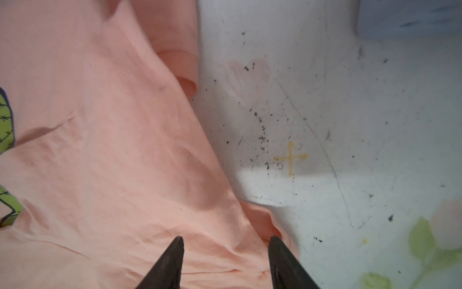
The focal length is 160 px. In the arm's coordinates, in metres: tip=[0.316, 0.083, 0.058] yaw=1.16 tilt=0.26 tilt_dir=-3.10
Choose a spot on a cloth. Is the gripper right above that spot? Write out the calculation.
Cloth: at (111, 172)
Going straight down, the gripper lands at: (230, 206)
Error right in the picture ≈ -0.094 m
Error up in the picture ≈ 0.027 m
Picture right, in the arm's axes = (cos(yaw), sin(yaw)) = (cos(1.16), sin(1.16)) = (0.399, 0.917)
Picture up, in the arm's axes = (-sin(yaw), cos(yaw)) = (-0.917, 0.399)
Move = error right * picture right + error up * picture up = -0.094 * (0.399, 0.917) + 0.027 * (-0.917, 0.399) = (-0.062, -0.075) m
Goal = tip + move = (0.316, 0.083) + (-0.062, -0.075) = (0.254, 0.008) m
Length of the move = sqrt((-0.062)^2 + (-0.075)^2) = 0.097 m
Lined up (within 0.02 m)? 0.097 >= 0.02, so no
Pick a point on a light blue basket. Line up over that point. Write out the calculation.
Light blue basket: at (388, 18)
Going straight down, the gripper lands at: (230, 206)
Error right in the picture ≈ 0.083 m
Error up in the picture ≈ 0.113 m
Picture right, in the arm's axes = (cos(yaw), sin(yaw)) = (cos(1.16), sin(1.16)) = (0.399, 0.917)
Picture up, in the arm's axes = (-sin(yaw), cos(yaw)) = (-0.917, 0.399)
Move = error right * picture right + error up * picture up = 0.083 * (0.399, 0.917) + 0.113 * (-0.917, 0.399) = (-0.071, 0.121) m
Goal = tip + move = (0.316, 0.083) + (-0.071, 0.121) = (0.245, 0.204) m
Length of the move = sqrt((-0.071)^2 + 0.121^2) = 0.140 m
Lined up already (within 0.02 m)? 0.140 >= 0.02, so no
